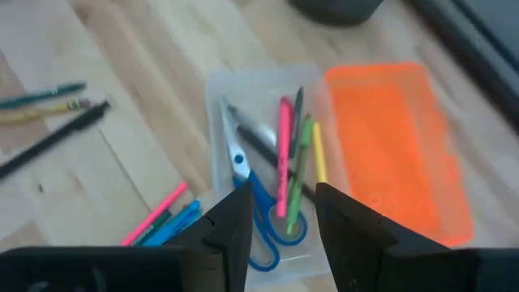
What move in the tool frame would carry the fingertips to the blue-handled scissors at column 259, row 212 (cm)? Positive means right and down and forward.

[-1.2, 10.6, 14.1]

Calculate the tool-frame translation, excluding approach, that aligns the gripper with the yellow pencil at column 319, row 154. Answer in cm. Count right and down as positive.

[5.4, 5.3]

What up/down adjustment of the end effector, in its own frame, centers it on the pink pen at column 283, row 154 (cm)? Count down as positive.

5.1

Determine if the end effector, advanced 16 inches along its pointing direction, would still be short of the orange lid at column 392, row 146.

no

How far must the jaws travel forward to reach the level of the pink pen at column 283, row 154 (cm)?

16.8

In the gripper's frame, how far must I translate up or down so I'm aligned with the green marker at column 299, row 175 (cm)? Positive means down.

7.1

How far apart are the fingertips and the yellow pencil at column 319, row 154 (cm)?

19.0

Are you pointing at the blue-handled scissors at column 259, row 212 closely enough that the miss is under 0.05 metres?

no

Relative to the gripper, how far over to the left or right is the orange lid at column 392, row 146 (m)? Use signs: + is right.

0.153

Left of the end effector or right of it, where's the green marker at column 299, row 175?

right

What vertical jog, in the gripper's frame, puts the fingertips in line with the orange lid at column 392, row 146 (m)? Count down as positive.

0.057

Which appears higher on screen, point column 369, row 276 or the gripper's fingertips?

the gripper's fingertips

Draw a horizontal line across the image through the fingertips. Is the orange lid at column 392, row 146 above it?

yes

